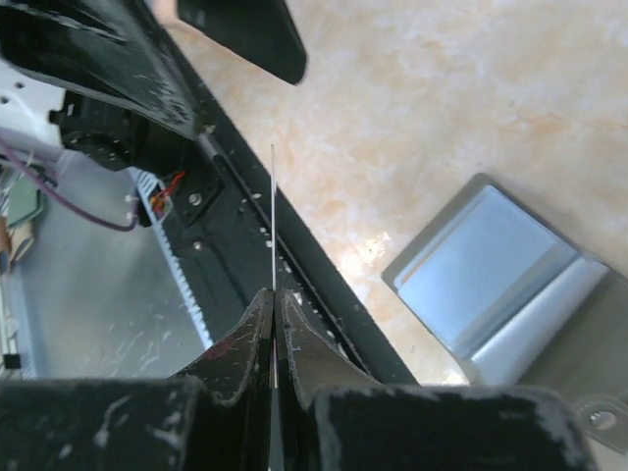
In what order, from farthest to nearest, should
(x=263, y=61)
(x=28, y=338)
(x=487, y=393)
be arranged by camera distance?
(x=28, y=338) > (x=263, y=61) > (x=487, y=393)

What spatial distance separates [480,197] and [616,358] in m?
0.123

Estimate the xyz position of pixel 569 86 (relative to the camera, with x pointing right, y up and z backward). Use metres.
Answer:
(0.165, 0.096, -0.284)

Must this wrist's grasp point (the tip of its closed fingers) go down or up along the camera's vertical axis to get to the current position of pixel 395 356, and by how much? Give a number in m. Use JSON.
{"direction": "down", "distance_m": 0.068}

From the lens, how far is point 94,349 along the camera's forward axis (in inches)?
21.31

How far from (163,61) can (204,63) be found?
0.452 meters

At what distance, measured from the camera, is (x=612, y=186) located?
0.852 ft

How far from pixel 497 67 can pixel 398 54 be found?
0.086 m

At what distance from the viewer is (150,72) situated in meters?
0.130

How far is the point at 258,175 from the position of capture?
0.437m

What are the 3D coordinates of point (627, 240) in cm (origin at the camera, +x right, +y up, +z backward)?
(17.8, -0.3, -25.0)

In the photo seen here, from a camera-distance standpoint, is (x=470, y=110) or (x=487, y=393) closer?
(x=487, y=393)

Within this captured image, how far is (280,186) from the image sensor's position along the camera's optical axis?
0.416 meters

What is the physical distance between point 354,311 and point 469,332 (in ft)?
0.314

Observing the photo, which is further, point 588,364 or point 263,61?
point 588,364

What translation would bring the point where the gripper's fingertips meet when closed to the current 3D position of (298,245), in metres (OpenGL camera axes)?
(-0.001, 0.012, -0.244)

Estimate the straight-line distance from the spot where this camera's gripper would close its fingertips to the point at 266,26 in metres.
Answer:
0.108

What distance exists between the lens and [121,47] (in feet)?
0.430

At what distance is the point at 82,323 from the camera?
1.880ft

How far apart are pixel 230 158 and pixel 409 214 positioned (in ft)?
0.745

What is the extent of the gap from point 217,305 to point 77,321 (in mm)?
293

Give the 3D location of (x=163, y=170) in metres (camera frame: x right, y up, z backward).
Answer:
(-0.177, 0.077, -0.488)

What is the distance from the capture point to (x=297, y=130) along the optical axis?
416mm

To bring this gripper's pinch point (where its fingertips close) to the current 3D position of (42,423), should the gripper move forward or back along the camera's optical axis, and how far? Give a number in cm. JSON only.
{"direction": "back", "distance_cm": 11.9}

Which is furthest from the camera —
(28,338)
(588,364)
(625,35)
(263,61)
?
(28,338)

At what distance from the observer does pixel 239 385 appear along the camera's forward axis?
0.227 ft
